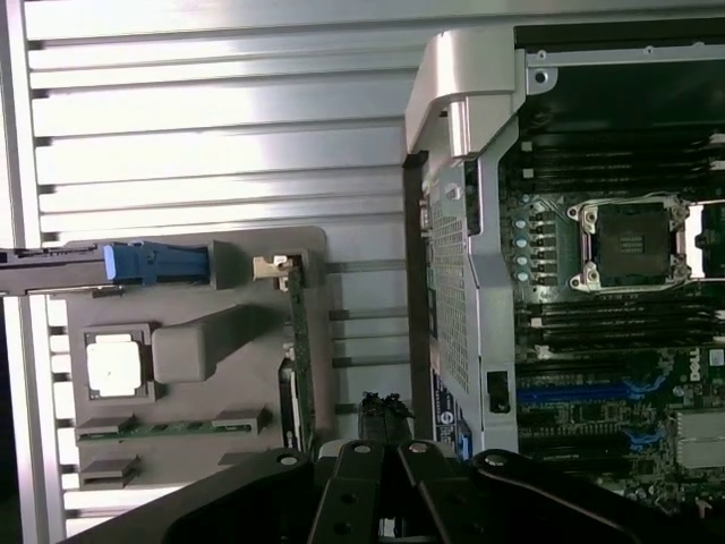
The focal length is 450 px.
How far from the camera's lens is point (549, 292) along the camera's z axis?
35.5 centimetres

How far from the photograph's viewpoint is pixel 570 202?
1.158 feet

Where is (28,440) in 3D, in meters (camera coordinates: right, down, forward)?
(-0.284, 0.139, 0.377)

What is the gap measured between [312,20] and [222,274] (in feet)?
0.730

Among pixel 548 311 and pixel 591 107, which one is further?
pixel 548 311

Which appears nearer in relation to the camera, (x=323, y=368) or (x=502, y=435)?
(x=502, y=435)

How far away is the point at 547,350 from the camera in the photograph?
0.345 metres

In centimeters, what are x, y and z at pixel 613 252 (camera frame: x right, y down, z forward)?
(20.1, -2.0, 35.3)

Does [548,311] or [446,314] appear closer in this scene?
[446,314]

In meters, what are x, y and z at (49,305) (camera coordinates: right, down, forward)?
(-0.264, 0.024, 0.373)

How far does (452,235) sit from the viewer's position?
25.5 centimetres

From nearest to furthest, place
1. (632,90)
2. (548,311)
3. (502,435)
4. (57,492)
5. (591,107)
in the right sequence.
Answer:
(502,435) → (632,90) → (591,107) → (548,311) → (57,492)

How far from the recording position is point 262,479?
0.299ft

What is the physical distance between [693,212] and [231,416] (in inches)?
15.64

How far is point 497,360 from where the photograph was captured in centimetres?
20.7

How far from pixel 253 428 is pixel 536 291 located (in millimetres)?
249

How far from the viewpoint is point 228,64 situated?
369mm

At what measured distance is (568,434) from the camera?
36.0 centimetres

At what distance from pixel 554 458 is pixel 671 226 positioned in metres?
0.209

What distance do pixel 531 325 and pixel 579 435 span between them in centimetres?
10.5

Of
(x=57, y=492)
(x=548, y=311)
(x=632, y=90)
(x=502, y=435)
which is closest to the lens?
(x=502, y=435)

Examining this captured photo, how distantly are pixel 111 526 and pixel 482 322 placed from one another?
0.545 feet

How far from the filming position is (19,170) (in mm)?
371
